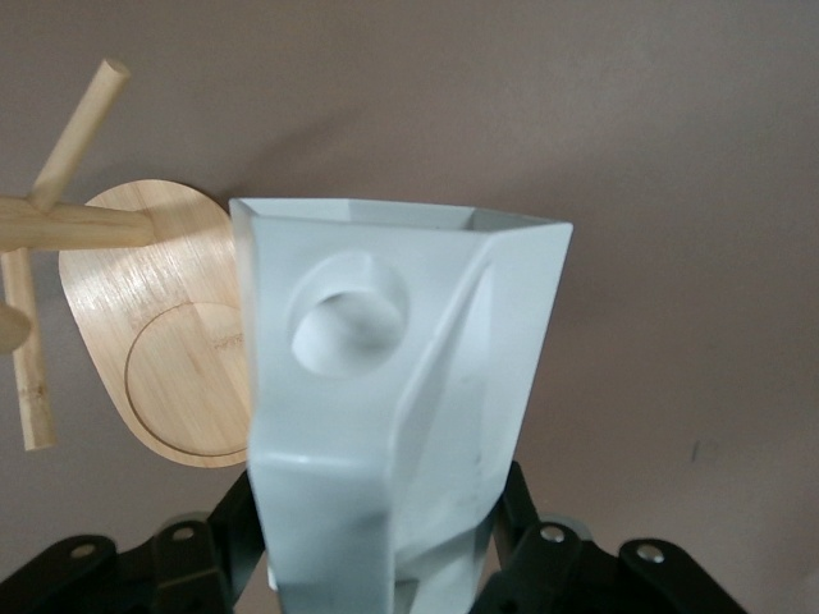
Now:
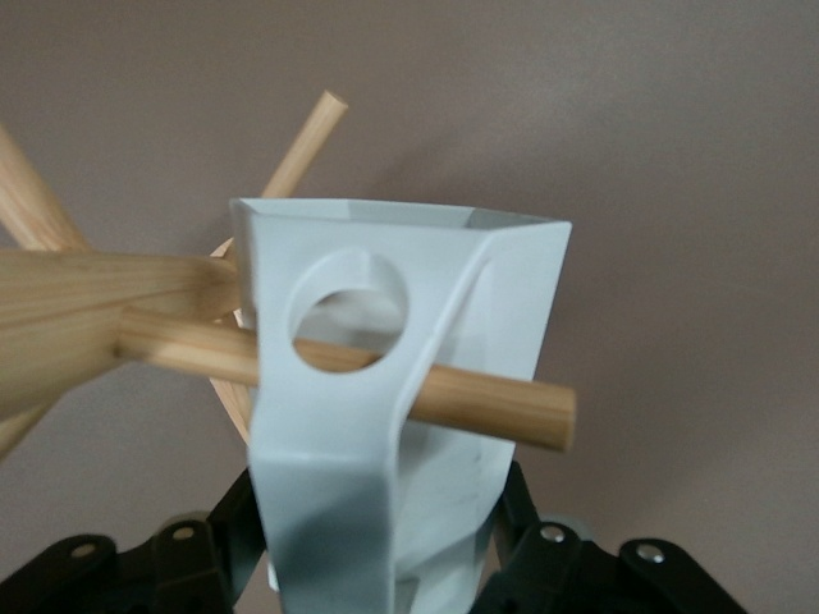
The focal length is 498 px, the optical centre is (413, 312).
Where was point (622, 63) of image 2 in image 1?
[515, 76]
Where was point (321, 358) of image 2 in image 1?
moved
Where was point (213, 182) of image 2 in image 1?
[100, 133]
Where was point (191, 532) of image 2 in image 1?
on the gripper
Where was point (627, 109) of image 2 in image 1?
[515, 121]
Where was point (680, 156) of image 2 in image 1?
[561, 173]
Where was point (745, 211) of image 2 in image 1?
[619, 235]
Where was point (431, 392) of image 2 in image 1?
moved
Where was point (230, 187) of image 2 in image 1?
[117, 140]
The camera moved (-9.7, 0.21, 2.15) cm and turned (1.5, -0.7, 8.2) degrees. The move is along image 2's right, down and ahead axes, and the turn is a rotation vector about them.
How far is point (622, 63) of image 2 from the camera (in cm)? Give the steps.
Match in image 1: (515, 76)
Lens distortion: small
Without the rotation = (515, 76) rotated by (-1.5, 0.7, -8.2) degrees = (487, 79)
Shift in x = 487 - 622 = -135 px
Pixels from centre = 487 - 413 = 74 px
Depth = (focal length * move right - pixels from centre * move ahead) / shift = (498 * (-9.7) - 74 * 2.15) / (-135) = (-4830.6 - 159.1) / (-135) = -4989.7 / (-135) = 37.0 cm
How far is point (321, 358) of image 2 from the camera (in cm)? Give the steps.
Match in image 1: it moved, so can't triangulate
Depth ~ 9.1 cm
